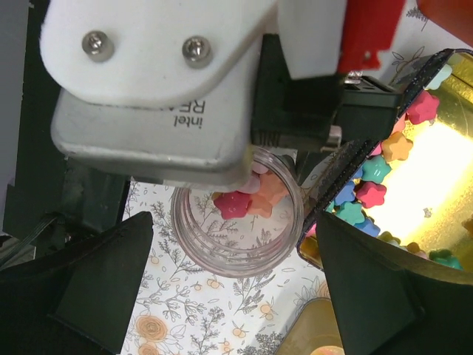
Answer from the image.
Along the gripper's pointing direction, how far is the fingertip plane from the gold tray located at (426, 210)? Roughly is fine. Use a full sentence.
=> The gripper's remaining advance to be level with the gold tray located at (426, 210) is 6 cm.
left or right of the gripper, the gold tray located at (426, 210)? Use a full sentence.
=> To line up with the gold tray located at (426, 210), the gripper must shift right.
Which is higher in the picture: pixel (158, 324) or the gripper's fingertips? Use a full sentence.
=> The gripper's fingertips are higher in the picture.
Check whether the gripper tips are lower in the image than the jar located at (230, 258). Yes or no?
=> No.
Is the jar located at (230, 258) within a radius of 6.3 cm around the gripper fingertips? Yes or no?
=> yes
